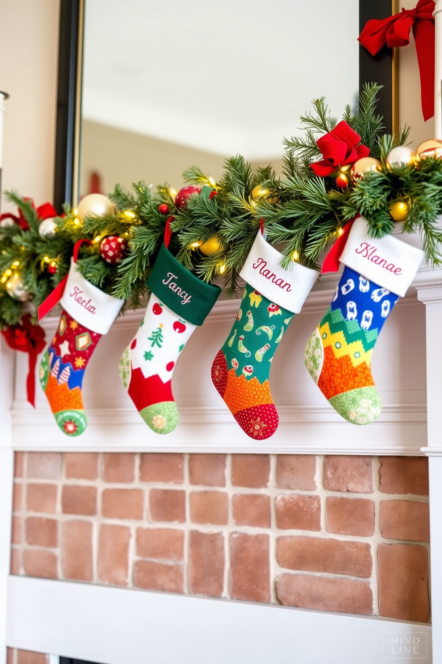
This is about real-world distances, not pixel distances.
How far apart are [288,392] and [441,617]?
0.54 metres

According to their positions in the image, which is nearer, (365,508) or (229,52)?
(365,508)

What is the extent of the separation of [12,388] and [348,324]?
1127 millimetres

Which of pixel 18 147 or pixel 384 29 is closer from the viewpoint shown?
pixel 384 29

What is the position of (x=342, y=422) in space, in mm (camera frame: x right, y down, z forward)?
(265, 197, 1324)

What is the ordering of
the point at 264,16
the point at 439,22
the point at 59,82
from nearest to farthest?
1. the point at 439,22
2. the point at 264,16
3. the point at 59,82

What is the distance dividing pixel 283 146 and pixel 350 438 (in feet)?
2.33

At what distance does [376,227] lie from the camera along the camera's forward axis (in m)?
1.08

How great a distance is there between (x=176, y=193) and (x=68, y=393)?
54cm

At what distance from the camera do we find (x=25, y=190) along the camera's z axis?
190 cm

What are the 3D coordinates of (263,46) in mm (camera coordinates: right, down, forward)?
(108, -715, 1521)

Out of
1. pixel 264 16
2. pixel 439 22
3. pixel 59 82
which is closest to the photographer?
pixel 439 22

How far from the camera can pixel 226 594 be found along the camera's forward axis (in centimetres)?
145

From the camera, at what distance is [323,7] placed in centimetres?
145

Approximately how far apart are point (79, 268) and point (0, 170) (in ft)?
2.06

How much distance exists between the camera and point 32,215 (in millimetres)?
1626

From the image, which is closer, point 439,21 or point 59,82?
point 439,21

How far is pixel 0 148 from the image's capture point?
1.74 m

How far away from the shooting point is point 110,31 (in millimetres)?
1756

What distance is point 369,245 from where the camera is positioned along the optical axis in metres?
1.10

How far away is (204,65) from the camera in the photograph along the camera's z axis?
161 cm

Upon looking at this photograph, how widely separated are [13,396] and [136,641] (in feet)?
2.52

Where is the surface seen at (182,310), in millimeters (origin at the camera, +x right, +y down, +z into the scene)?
(-82, -47, 1311)
